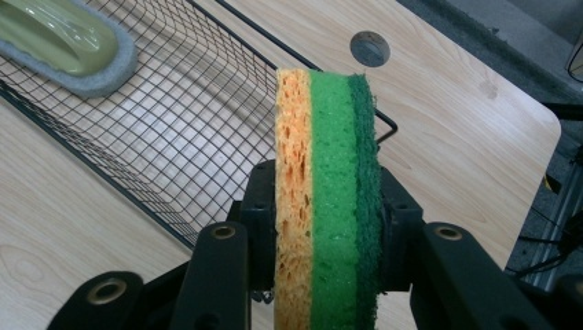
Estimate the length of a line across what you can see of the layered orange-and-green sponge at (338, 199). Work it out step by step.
Real size ≈ 2.6 cm
Endpoints: (276, 199), (380, 200)
Size in pixels = √((380 - 276)² + (200 - 199)²) = 104 px
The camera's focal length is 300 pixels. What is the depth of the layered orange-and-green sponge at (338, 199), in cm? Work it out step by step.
Depth = focal length · real size / size in pixels = 300 · 2.6 / 104 = 7.5 cm
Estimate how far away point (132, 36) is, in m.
0.309
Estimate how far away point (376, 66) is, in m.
0.349
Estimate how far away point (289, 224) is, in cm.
7.4
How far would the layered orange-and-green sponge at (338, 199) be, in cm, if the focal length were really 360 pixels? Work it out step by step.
Depth = focal length · real size / size in pixels = 360 · 2.6 / 104 = 9.0 cm
